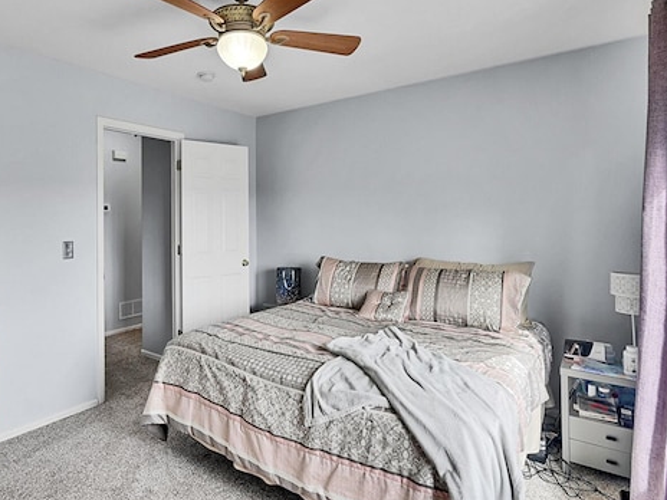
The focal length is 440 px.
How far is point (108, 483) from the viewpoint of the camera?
230 cm

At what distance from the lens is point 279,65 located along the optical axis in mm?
3072

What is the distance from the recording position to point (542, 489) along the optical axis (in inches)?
97.8

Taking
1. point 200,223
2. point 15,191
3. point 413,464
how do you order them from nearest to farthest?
point 413,464, point 15,191, point 200,223

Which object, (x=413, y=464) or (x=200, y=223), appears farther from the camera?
(x=200, y=223)

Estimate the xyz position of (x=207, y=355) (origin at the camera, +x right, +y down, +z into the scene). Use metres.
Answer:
(-0.72, 0.59, 2.46)

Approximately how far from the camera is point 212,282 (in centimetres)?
406

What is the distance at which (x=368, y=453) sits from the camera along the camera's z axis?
1.85 m

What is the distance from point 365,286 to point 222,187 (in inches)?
66.9

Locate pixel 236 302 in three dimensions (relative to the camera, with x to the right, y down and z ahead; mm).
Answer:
(-988, 516, 4333)

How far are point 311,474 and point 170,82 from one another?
298 cm

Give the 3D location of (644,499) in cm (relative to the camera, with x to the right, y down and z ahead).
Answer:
(107, 86, 173)

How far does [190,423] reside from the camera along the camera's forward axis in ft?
8.03

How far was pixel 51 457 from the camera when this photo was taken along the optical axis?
251cm

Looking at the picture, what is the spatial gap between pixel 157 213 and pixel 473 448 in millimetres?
3583

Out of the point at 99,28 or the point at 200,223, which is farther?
the point at 200,223

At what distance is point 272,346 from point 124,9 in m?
2.00

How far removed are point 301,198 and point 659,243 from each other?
10.2 ft

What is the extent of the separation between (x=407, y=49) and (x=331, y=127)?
1.38 m

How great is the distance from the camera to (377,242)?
3.96m

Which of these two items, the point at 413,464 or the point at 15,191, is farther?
the point at 15,191

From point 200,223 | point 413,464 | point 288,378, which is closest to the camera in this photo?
point 413,464

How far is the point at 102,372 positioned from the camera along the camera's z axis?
10.7ft
